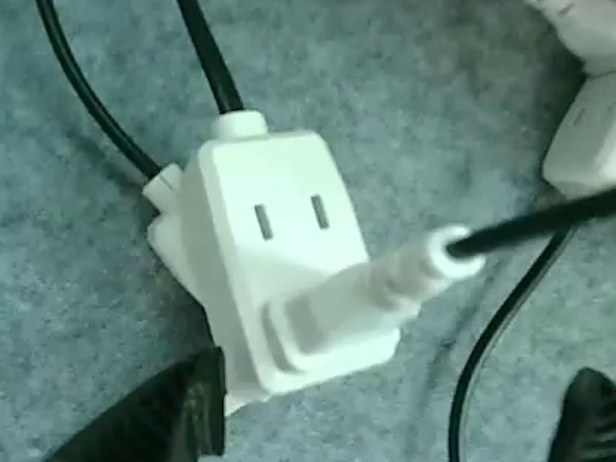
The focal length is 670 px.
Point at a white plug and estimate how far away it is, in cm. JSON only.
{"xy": [332, 310], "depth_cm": 12.5}
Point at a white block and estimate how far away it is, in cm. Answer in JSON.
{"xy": [267, 237], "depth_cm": 14.3}
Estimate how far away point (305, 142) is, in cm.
15.0
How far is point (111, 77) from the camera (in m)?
0.163
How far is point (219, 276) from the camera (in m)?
0.143
